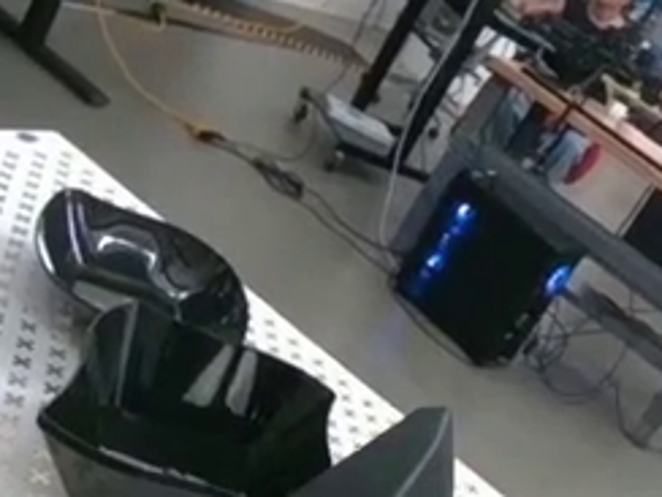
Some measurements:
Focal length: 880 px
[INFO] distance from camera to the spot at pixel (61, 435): 27 cm
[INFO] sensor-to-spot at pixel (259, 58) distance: 476 cm
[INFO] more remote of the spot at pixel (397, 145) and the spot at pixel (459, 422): The spot at pixel (397, 145)
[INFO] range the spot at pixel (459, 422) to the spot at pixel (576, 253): 73 cm
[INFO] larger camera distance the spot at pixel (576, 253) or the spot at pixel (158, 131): The spot at pixel (158, 131)
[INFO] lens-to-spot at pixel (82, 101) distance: 329 cm
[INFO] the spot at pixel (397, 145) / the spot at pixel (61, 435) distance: 381 cm
